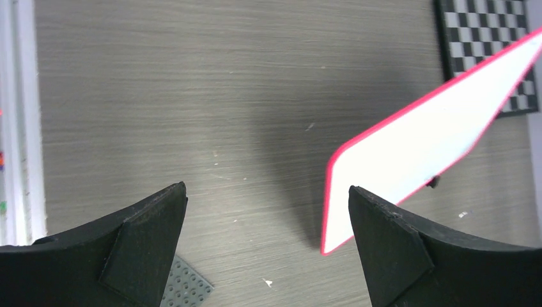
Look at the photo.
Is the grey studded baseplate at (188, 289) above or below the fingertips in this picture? Below.
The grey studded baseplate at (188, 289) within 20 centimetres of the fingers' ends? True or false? False.
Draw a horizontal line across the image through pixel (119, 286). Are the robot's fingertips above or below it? Above.
